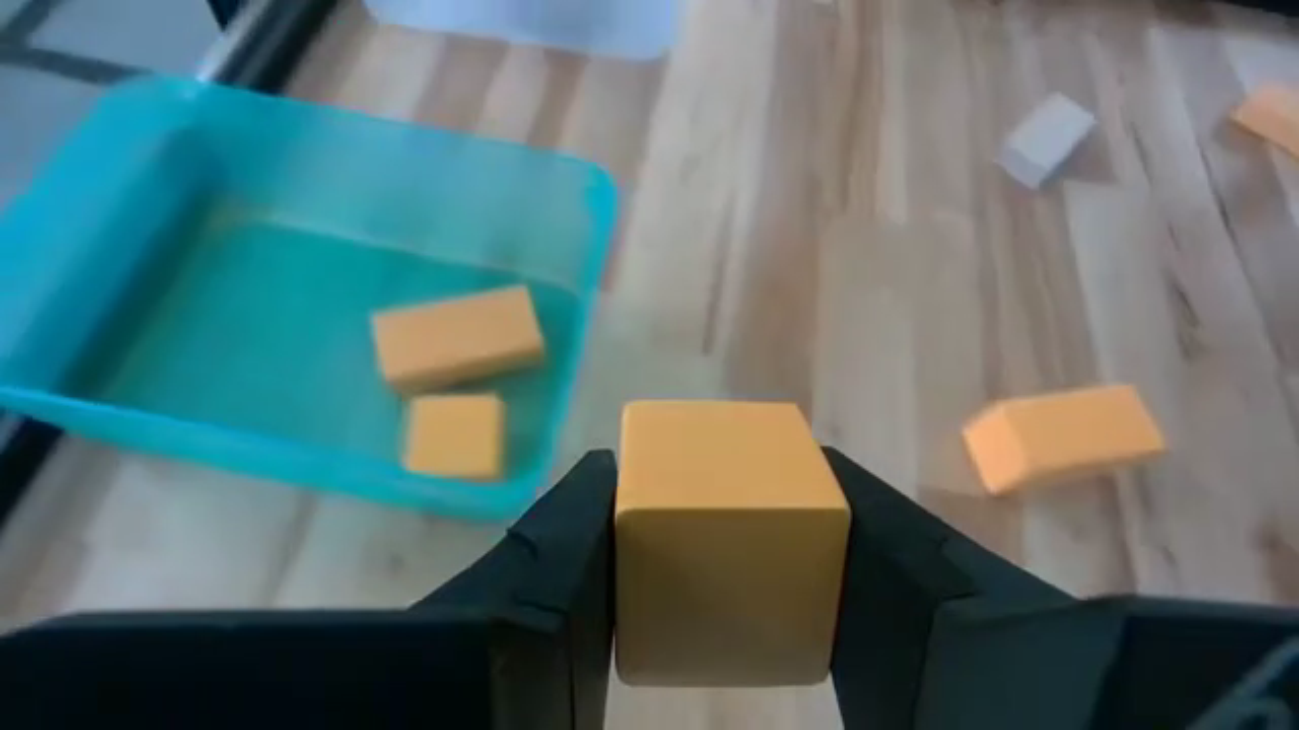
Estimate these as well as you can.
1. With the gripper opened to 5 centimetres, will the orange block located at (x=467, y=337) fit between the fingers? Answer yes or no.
yes
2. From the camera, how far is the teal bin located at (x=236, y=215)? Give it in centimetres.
28.2 centimetres
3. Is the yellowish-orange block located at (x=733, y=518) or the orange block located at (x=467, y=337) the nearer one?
the yellowish-orange block
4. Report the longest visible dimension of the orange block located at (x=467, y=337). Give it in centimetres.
6.2 centimetres
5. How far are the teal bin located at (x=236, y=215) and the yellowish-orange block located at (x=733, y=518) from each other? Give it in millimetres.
289 millimetres
